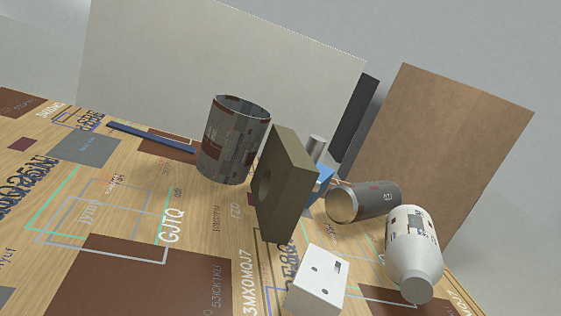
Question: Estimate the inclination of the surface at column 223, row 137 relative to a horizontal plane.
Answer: 88°

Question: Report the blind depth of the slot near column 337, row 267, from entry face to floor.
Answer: 6 millimeters

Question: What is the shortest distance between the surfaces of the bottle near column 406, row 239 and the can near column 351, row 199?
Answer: 14 millimeters

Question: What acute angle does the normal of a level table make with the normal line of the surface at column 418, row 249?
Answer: 35°

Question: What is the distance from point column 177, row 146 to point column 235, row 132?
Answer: 119 millimeters

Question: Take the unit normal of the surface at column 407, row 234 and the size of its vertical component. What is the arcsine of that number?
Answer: 52°

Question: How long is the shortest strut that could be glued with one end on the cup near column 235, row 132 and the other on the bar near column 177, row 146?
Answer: 14 millimeters

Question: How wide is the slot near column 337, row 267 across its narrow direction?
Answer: 6 millimeters

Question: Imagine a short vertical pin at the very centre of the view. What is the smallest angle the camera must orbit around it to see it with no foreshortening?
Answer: 20°

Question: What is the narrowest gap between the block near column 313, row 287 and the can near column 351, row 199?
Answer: 105 millimeters

